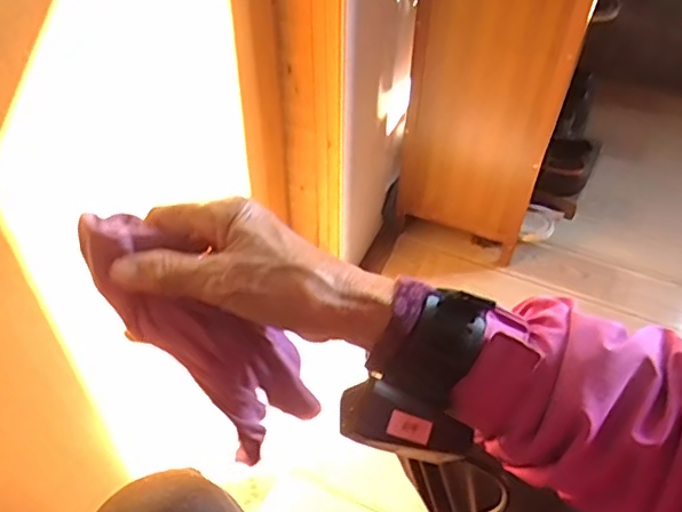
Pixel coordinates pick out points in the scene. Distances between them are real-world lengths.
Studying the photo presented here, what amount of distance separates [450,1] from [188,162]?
472 millimetres

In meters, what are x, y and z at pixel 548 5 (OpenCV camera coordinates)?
(0.280, -0.339, 0.863)

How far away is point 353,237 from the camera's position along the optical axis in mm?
1225

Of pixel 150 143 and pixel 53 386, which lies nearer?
pixel 53 386

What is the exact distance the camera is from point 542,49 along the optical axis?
0.92 meters

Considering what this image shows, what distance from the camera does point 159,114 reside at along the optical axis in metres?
0.77

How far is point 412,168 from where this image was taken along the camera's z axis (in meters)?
1.16

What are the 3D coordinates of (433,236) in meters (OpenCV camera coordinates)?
(0.177, -0.039, 1.229)

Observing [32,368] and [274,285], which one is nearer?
[274,285]

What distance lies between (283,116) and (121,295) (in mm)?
587

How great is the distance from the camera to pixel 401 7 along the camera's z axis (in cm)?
93.7

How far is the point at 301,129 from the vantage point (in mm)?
902

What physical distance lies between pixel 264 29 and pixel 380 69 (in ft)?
0.87

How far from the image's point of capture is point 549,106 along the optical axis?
994 mm

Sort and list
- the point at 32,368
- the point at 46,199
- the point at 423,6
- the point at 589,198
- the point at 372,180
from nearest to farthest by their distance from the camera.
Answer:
the point at 32,368, the point at 46,199, the point at 423,6, the point at 372,180, the point at 589,198

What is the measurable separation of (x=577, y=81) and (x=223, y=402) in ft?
3.76

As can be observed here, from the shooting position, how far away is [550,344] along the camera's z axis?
33.3cm

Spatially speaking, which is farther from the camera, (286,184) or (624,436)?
(286,184)

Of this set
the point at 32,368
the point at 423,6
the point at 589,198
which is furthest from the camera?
the point at 589,198

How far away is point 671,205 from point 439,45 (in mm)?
635

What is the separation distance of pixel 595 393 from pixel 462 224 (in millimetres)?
892

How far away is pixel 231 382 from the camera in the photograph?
1.223 feet

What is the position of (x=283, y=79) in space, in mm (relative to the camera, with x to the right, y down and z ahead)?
(-77, -235, 848)
